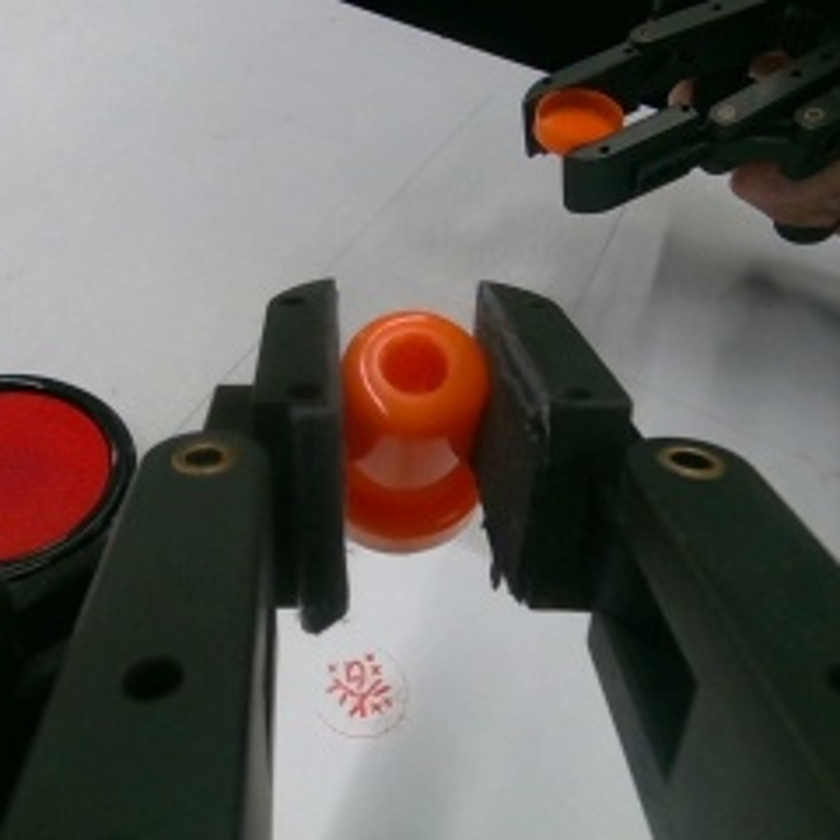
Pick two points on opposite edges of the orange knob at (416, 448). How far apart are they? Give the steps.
Actual span ≈ 3.1 cm
Opposite edges: (416, 313), (416, 547)
Span in the image = 547 - 313 = 234 px
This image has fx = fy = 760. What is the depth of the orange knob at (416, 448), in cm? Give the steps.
Distance from the camera = focal length · actual span / span in the image = 760 · 3.1 / 234 = 10.1 cm
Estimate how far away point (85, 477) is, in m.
0.197
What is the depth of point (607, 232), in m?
0.346
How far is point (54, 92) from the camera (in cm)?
35.0
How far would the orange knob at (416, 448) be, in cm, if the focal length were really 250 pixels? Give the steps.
Distance from the camera = focal length · actual span / span in the image = 250 · 3.1 / 234 = 3.3 cm
